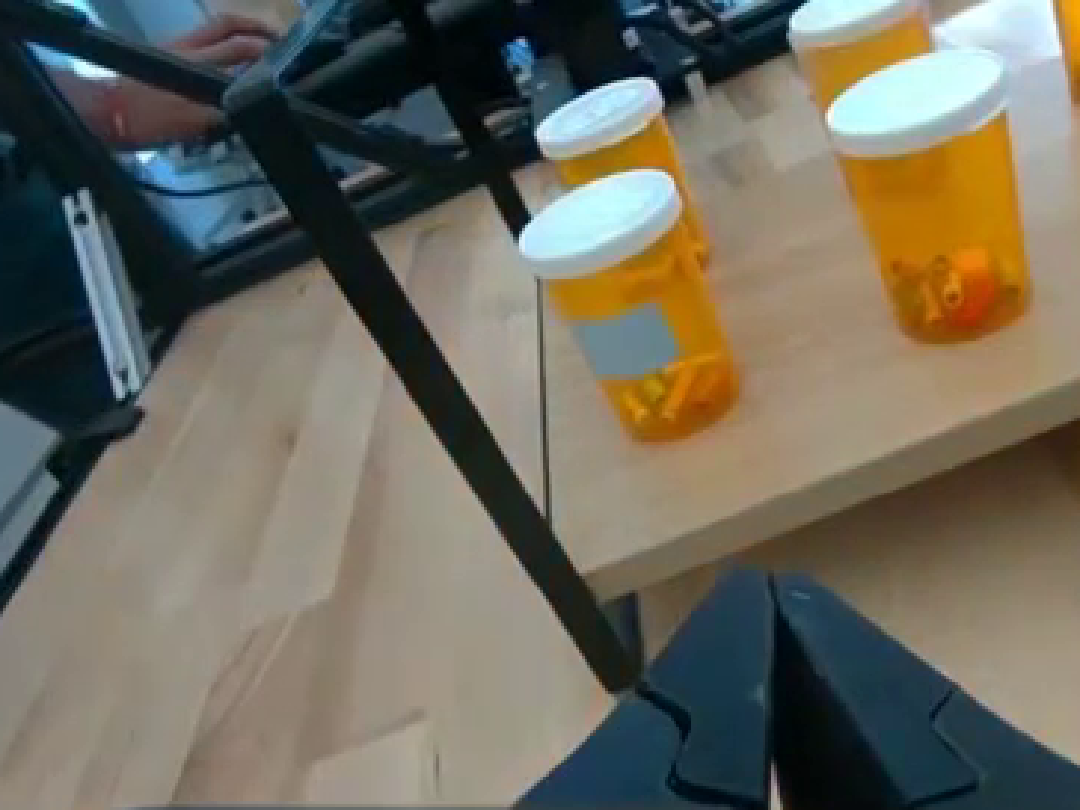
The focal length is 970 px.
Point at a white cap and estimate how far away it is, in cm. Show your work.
Location: (609, 221)
Edge pixels: (526, 257), (676, 191)
Apparent size = √((676 - 526)² + (257 - 191)²) = 164 px
Physical size ≈ 4.3 cm
Depth = focal length × physical size / apparent size = 970 × 4.3 / 164 = 25.4 cm
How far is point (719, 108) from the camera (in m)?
0.645
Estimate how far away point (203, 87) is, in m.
0.643
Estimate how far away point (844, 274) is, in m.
0.324
